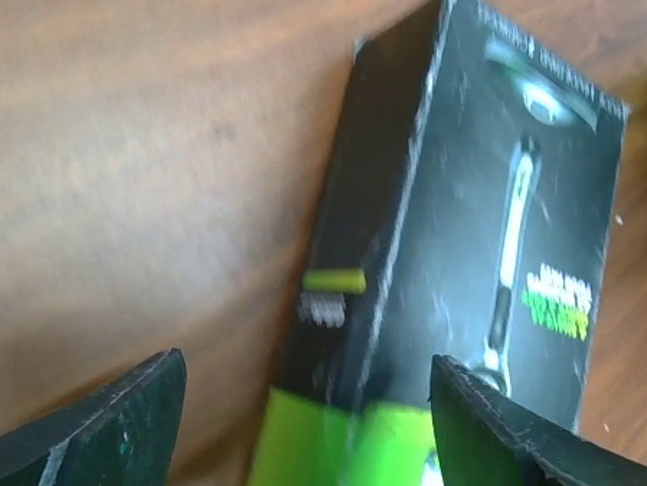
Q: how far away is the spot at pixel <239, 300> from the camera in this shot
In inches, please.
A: 7.6in
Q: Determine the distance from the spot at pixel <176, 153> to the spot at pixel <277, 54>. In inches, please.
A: 2.1in
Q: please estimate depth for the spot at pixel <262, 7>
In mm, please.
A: 205mm
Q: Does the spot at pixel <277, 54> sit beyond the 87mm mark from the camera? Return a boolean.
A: true
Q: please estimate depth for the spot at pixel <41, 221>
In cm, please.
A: 16.4cm
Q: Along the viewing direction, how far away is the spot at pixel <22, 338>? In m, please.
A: 0.159m
